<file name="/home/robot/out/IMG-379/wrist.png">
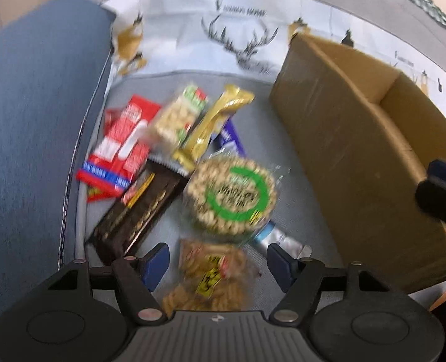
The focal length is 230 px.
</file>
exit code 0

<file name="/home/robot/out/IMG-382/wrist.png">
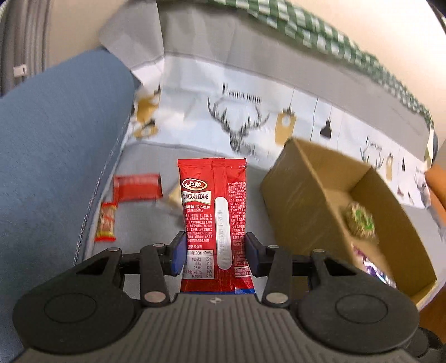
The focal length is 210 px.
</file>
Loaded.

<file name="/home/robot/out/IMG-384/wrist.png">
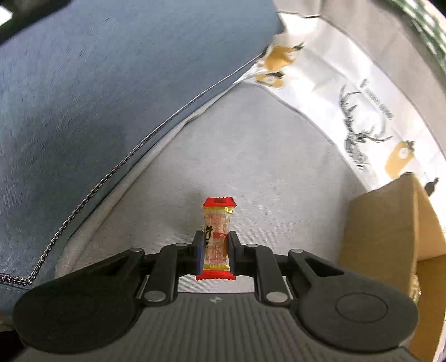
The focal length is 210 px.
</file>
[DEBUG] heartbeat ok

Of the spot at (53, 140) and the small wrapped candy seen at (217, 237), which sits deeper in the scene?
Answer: The small wrapped candy seen at (217, 237).
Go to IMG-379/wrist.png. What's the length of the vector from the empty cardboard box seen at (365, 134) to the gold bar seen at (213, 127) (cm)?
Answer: Around 16.4 cm.
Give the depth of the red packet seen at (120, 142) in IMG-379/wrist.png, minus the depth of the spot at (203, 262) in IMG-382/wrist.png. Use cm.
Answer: 11.2 cm.
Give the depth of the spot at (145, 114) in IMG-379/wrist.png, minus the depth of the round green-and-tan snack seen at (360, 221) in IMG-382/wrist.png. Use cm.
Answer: -9.5 cm.
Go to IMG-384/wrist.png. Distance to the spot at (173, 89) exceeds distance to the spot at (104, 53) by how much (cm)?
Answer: Around 7.6 cm.
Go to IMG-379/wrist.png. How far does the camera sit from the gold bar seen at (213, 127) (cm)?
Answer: Around 26.0 cm.
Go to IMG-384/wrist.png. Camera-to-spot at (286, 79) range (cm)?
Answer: Around 36.4 cm.
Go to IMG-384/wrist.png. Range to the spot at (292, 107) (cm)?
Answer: Around 33.3 cm.
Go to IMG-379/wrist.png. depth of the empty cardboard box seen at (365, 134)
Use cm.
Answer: Around 18.2 cm.
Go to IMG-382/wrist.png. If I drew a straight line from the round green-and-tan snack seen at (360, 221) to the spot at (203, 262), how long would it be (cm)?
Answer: Around 39.2 cm.
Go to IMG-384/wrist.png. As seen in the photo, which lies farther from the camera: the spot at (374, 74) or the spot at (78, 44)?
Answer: The spot at (374, 74).
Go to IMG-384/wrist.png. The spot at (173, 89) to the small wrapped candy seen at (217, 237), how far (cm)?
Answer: Around 12.8 cm.
